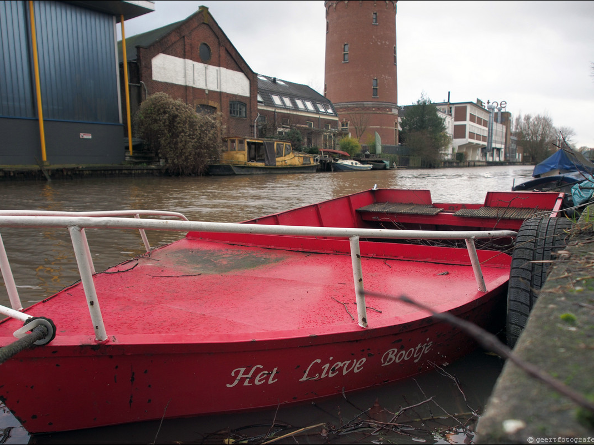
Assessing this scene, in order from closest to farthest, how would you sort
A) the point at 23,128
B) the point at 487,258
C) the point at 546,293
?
the point at 546,293, the point at 487,258, the point at 23,128

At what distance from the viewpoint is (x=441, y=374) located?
2847 millimetres

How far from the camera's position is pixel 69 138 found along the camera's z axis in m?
20.9

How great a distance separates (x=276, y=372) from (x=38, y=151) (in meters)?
22.1

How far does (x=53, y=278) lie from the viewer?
4.97 m

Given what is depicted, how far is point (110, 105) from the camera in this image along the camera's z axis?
2251 cm

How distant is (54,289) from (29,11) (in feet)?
65.1

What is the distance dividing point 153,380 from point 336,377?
101 centimetres

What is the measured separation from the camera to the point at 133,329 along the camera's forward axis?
2.25 metres

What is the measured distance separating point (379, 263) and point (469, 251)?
1.21 m

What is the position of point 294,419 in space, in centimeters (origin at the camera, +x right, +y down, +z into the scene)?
(-2, 109, 232)

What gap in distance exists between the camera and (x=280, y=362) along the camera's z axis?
7.20ft

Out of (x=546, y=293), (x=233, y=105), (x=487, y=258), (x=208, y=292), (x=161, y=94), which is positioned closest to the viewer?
(x=546, y=293)

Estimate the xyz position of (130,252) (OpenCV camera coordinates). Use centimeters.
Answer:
(-250, 45, 623)

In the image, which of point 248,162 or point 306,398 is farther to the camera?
point 248,162

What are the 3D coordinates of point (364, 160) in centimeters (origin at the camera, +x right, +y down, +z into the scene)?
(641, -588, 3984)

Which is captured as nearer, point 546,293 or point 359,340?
point 546,293

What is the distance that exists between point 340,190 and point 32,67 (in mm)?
15280

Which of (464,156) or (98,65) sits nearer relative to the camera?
(98,65)

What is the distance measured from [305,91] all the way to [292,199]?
31.8 meters

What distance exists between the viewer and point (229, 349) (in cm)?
206

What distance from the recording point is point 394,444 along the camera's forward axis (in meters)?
2.19

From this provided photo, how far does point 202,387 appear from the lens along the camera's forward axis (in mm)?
2154
